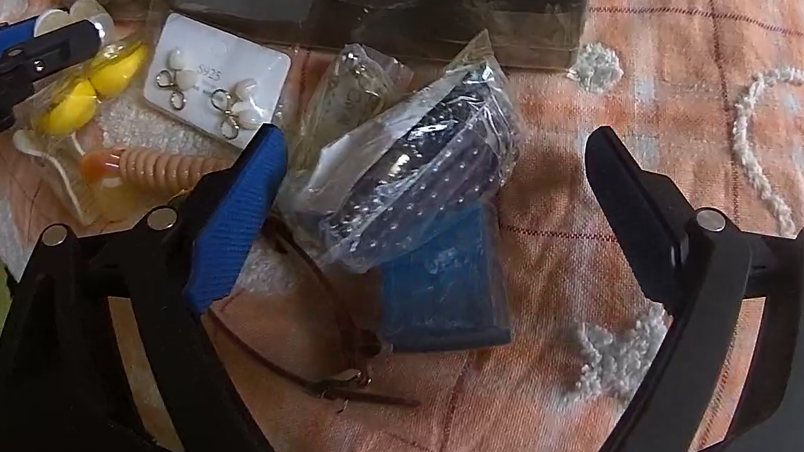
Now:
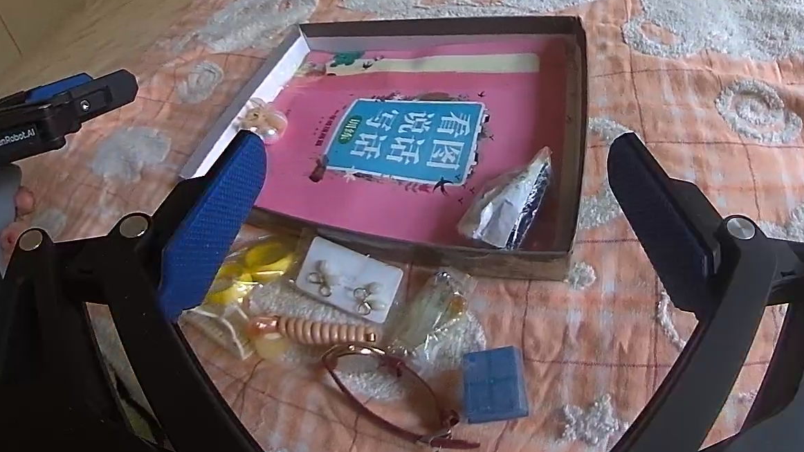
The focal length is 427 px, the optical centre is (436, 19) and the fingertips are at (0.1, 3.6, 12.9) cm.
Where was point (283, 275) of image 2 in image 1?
[130, 82]
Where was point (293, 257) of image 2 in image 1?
[143, 53]
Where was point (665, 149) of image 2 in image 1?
out of view
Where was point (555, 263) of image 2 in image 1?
[556, 16]
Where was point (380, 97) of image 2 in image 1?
out of view
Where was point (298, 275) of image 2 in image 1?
[146, 79]
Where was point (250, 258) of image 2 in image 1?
[97, 64]
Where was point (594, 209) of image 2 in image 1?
out of view
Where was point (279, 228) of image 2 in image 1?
[132, 15]
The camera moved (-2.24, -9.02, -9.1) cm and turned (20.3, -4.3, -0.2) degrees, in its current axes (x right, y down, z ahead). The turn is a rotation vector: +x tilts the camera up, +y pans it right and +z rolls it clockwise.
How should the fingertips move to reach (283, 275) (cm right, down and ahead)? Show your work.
In image 1: (130, 82)
Lens distortion: too large to triangulate
Estimated depth ≈ 23.6 cm
Right of the camera ≈ -10.3 cm
Down from the camera ≈ 17.2 cm
Offset = (right, down, depth) − fingertips = (-10.3, 17.2, 23.6) − (0.1, 3.6, 12.9) = (-10.4, 13.6, 10.7) cm
Between the fingers? no
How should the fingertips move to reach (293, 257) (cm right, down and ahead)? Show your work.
In image 1: (143, 53)
Lens distortion: too large to triangulate
Estimated depth ≈ 24.1 cm
Right of the camera ≈ -9.6 cm
Down from the camera ≈ 15.9 cm
Offset = (right, down, depth) − fingertips = (-9.6, 15.9, 24.1) − (0.1, 3.6, 12.9) = (-9.7, 12.3, 11.2) cm
Between the fingers? no
